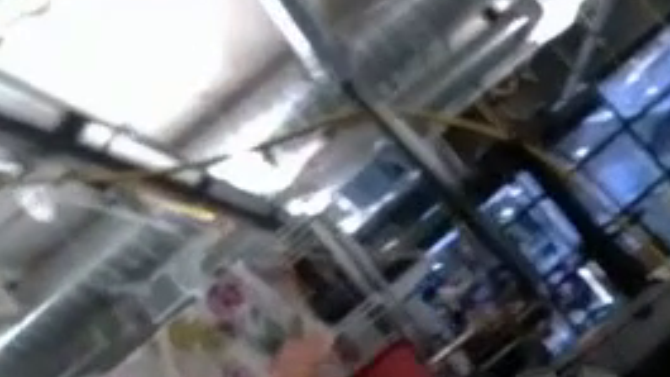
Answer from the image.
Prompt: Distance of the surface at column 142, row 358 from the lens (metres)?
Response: 2.762 metres

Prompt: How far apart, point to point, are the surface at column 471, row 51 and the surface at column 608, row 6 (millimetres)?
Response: 849 millimetres

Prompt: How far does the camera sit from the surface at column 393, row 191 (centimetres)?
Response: 491.7 centimetres

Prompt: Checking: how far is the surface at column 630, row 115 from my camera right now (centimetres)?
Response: 459.0 centimetres

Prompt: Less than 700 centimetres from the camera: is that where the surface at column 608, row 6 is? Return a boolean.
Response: true

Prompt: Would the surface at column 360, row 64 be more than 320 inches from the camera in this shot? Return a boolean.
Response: false

